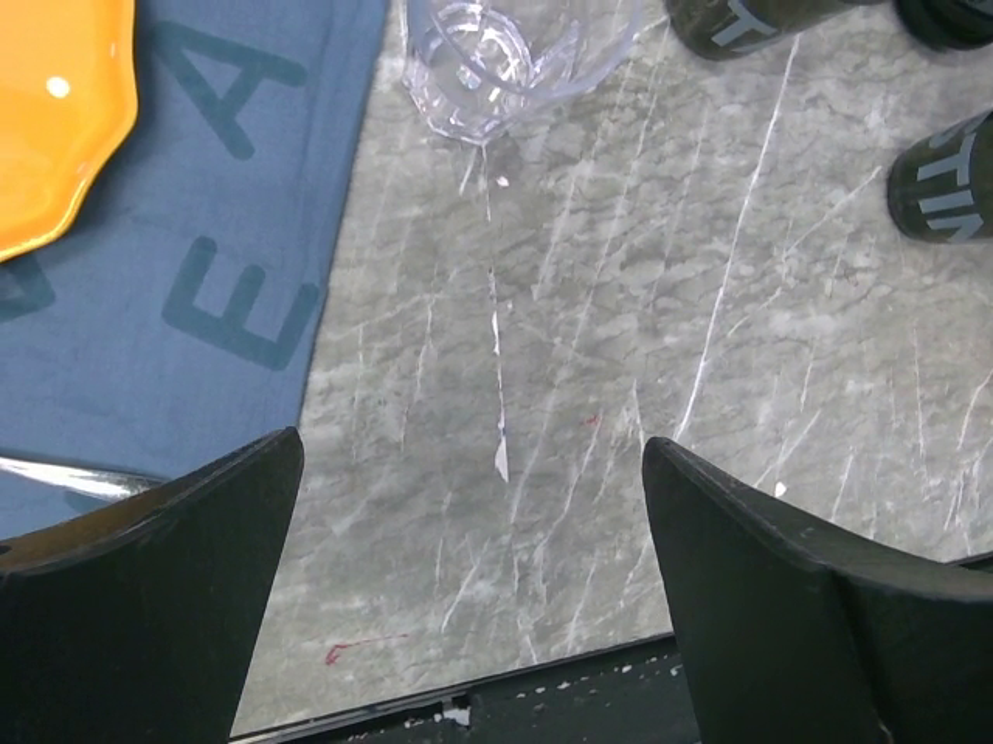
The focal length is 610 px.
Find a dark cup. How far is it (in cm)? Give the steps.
Pixel: (939, 189)
Edge pixels: (940, 134), (940, 242)
Apparent size = 242 − 134 = 108 px
Actual size ≈ 6.2 cm
Depth = focal length × actual size / apparent size = 610 × 6.2 / 108 = 35.0 cm
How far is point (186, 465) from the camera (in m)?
0.266
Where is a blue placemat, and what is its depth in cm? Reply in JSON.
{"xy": [157, 332], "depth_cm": 25.9}
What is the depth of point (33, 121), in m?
0.234
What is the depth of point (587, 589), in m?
0.332
